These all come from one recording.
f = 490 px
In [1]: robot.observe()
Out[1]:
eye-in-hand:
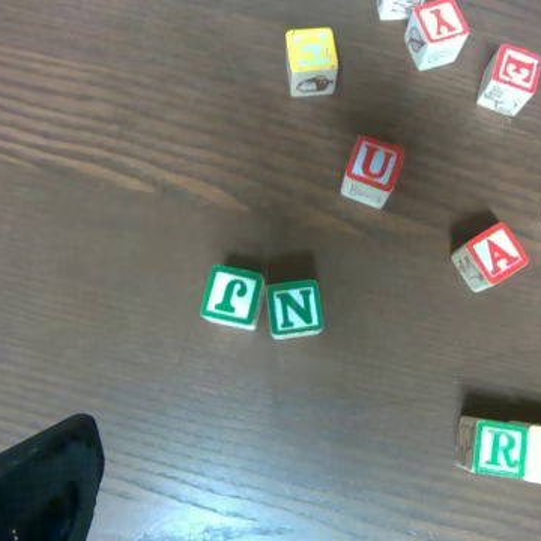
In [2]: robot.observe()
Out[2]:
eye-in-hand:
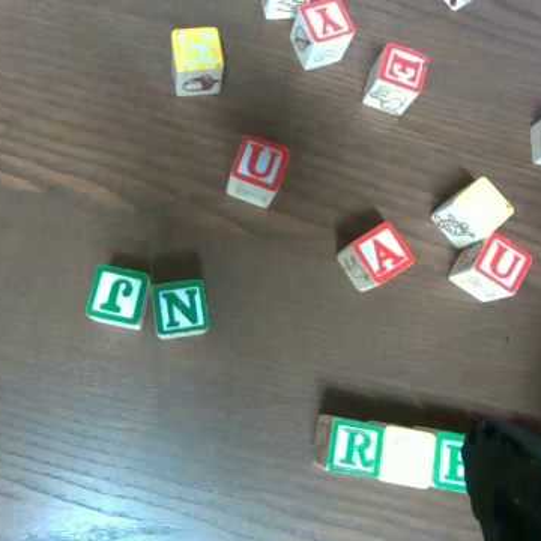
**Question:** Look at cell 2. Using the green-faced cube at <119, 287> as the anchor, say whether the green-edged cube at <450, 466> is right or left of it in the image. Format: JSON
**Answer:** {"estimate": "right"}

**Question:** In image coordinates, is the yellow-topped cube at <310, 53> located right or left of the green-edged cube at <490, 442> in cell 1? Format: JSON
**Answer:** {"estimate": "left"}

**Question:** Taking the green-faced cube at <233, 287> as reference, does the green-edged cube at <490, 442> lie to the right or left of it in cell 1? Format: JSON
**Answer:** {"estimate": "right"}

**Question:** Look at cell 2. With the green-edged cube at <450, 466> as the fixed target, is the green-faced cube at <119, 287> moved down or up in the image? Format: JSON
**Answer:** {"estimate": "down"}

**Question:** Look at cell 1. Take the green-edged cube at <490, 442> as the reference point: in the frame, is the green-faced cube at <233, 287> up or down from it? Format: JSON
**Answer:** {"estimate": "up"}

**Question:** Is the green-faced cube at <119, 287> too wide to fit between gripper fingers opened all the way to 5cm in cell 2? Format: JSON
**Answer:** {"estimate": false}

